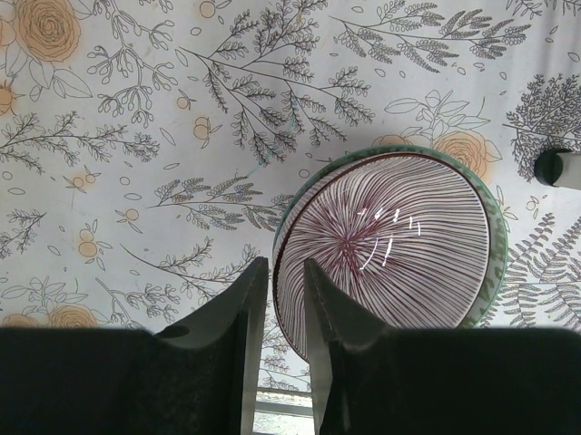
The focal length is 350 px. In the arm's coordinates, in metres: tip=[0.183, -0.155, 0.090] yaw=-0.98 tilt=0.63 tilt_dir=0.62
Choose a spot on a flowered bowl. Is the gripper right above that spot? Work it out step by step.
Flowered bowl: at (400, 224)
Where the gripper would land: (285, 248)
Error right in the image ≈ 0.059 m
Error up in the image ≈ 0.010 m
Image right, in the arm's axes = (cos(yaw), sin(yaw)) = (cos(-0.98), sin(-0.98)) = (0.557, -0.830)
Image up, in the arm's axes = (-sin(yaw), cos(yaw)) = (0.830, 0.557)
Move = error right * image right + error up * image up = 0.059 * (0.557, -0.830) + 0.010 * (0.830, 0.557) = (0.041, -0.043) m
New position = tip + move = (0.183, -0.155) + (0.041, -0.043) = (0.224, -0.198) m
Length of the move = sqrt(0.041^2 + (-0.043)^2) = 0.059 m
Lined up (within 0.02 m)? 0.059 >= 0.02, so no
